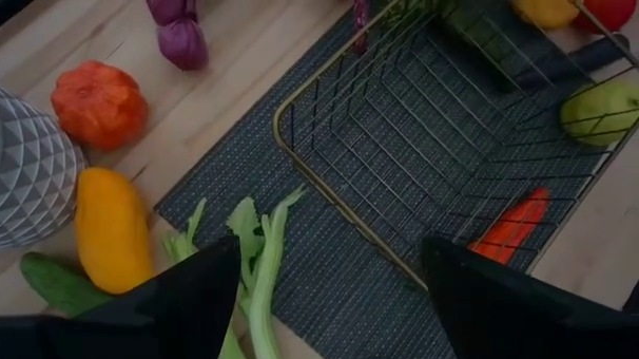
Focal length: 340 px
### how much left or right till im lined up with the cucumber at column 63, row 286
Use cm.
About 21.9cm to the left, I think.

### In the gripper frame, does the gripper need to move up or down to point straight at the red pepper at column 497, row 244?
Go down.

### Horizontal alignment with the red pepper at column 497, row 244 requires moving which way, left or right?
I'd say right.

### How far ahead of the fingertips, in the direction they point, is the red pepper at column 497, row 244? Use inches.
8.7in or so.

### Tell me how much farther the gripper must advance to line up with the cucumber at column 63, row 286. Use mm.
151mm in the pointing direction.

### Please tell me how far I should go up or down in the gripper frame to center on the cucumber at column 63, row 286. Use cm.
Go 12.1cm down.

